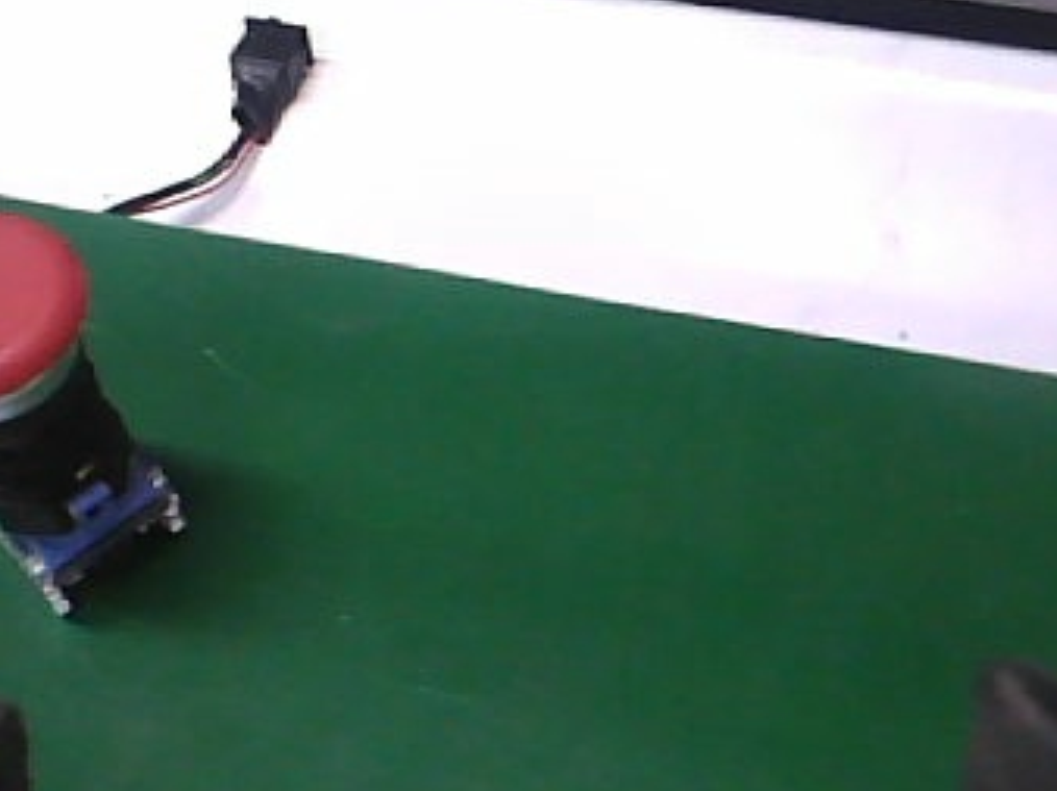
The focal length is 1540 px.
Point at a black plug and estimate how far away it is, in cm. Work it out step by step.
Position in the image: (276, 51)
Edges: (238, 125), (289, 25)
Size in the image = sqrt((289 - 238)^2 + (125 - 25)^2) = 112 px
Real size: about 3.6 cm
Depth = focal length * real size / size in the image = 1540 * 3.6 / 112 = 49.5 cm
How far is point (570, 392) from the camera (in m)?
0.32
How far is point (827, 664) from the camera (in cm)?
28.5
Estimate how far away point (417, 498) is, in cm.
30.8
